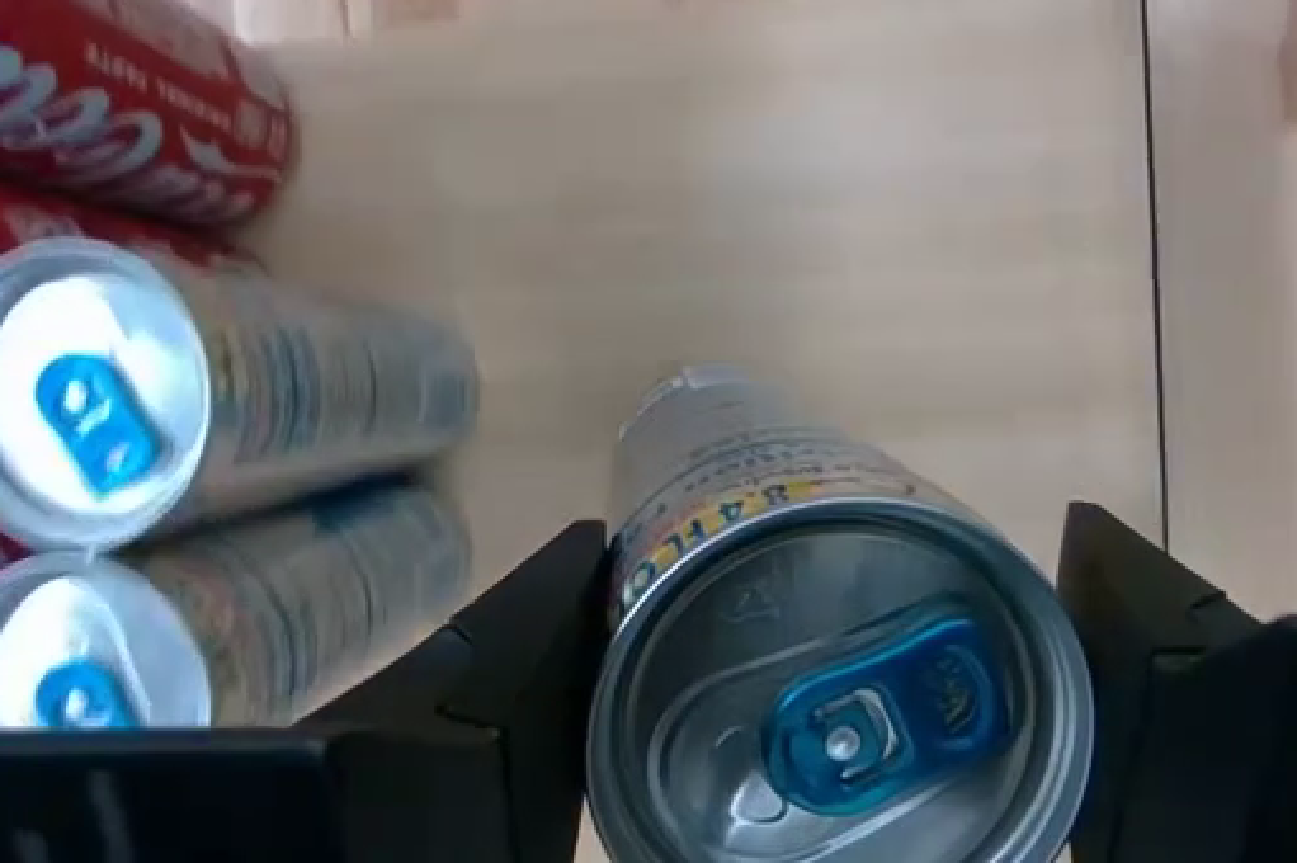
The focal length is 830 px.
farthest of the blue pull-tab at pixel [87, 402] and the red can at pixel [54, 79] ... The red can
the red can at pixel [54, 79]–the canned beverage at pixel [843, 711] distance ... 21 centimetres
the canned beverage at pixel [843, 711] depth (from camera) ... 8 centimetres
